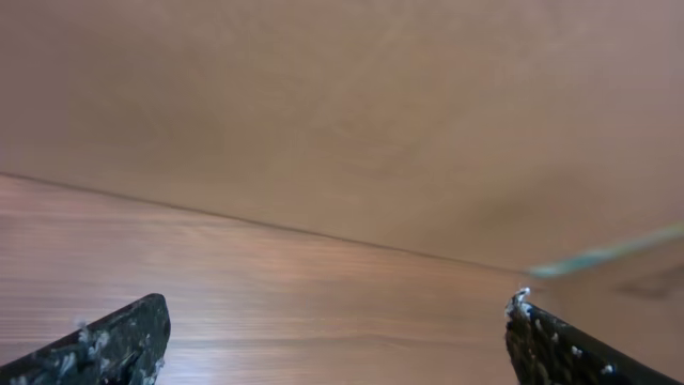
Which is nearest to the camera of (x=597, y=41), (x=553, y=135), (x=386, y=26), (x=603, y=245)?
(x=386, y=26)

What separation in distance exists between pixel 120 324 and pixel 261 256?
0.43m

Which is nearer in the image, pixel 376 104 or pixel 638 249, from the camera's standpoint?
pixel 376 104

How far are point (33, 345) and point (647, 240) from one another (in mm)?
1109

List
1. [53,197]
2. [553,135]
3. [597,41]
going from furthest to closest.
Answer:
[553,135], [53,197], [597,41]

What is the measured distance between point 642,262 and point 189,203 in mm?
972

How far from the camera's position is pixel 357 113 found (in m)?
0.36

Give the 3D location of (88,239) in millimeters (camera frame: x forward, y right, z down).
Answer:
(383, -284, 51)

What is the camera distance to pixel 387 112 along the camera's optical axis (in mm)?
364

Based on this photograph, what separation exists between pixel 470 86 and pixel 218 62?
238 millimetres

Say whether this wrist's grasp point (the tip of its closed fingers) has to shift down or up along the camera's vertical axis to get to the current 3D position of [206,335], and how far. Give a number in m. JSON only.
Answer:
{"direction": "down", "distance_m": 0.133}

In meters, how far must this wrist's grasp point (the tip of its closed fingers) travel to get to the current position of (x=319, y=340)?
0.43

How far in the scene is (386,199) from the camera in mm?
515

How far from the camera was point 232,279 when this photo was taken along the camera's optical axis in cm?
45.7

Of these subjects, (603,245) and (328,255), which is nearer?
(328,255)

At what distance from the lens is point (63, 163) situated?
0.37 m

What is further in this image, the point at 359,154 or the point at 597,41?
the point at 359,154

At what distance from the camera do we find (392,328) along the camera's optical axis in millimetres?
573

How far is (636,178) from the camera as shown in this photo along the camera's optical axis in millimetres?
542

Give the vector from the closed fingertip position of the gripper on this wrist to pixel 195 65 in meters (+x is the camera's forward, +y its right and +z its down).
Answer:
(0.194, -0.123, -0.140)

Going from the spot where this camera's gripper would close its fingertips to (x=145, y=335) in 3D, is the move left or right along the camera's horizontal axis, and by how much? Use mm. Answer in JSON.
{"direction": "left", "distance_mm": 47}

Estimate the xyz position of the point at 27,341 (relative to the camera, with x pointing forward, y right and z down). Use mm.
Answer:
(316, -290, 136)

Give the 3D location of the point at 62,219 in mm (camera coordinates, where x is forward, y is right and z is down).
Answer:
(378, -309, 29)

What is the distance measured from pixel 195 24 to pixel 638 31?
381 mm

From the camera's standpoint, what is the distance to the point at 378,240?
0.63 metres

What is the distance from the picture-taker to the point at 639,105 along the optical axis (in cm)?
39.5

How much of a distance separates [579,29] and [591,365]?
336 millimetres
